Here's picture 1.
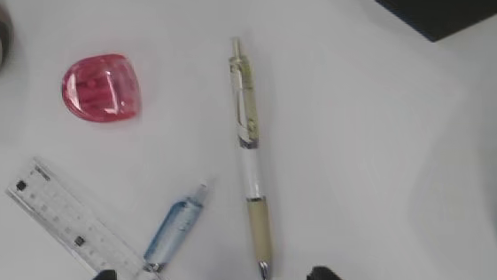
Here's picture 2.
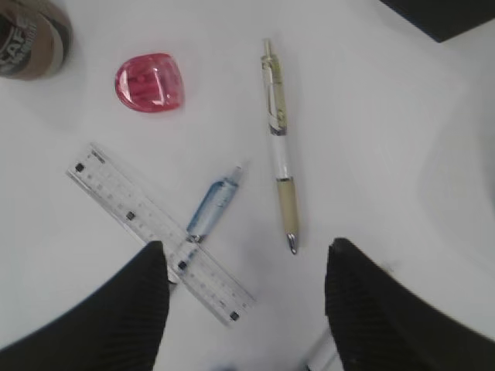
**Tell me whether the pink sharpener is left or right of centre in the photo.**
Left.

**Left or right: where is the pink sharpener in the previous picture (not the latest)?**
Left.

